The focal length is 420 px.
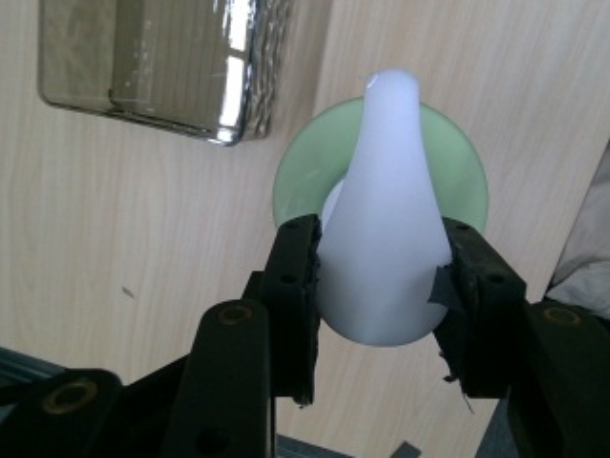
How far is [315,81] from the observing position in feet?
1.131

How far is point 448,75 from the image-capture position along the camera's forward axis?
1.057 feet

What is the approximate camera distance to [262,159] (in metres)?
0.371

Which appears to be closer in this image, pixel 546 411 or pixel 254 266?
pixel 546 411

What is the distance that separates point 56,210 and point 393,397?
38.3cm

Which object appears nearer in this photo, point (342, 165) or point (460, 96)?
point (342, 165)

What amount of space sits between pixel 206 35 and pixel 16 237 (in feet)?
0.945

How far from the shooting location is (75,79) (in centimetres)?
33.6

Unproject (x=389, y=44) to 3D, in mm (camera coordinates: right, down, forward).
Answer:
(68, -147, 326)

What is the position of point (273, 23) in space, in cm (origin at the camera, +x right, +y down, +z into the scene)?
(-2.2, -14.8, 30.0)

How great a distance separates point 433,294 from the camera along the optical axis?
0.294ft

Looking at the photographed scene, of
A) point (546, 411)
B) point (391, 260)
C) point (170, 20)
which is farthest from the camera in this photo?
point (170, 20)

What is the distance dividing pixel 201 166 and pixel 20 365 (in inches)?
51.08

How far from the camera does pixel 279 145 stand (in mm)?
365

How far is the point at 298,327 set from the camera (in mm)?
79

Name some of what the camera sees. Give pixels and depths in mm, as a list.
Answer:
- tray (162,65): 365 mm

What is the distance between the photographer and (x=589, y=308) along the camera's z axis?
0.409m

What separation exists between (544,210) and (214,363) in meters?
0.348
